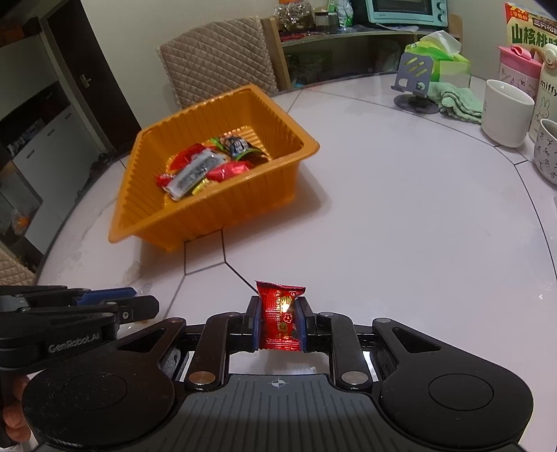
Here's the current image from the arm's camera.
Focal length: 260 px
> What's farther from the viewpoint: the red snack packet at (281, 320) or the spot at (75, 123)? Reply in plain English.
The spot at (75, 123) sits farther back.
> distance camera the spot at (266, 63)
Reply in plain English.
It's roughly 89 centimeters from the lens.
> Estimate the distance between the camera and the spot at (305, 69). Reply in plain English.
It's 109 centimeters away.
> in the picture how much farther away the spot at (399, 78) is than the spot at (395, 252)
Reply in plain English.
Around 12 centimeters, I think.
> What's the distance to the spot at (218, 339) from the camera position? Reply in plain English.
8 centimeters.
> Tell me how far it is between the red snack packet at (281, 320) and the spot at (266, 63). Reply in plain English.
roughly 108 centimeters
> Give me the depth of the spot at (371, 236). Reply in plain English.
I'd say 23 centimeters.
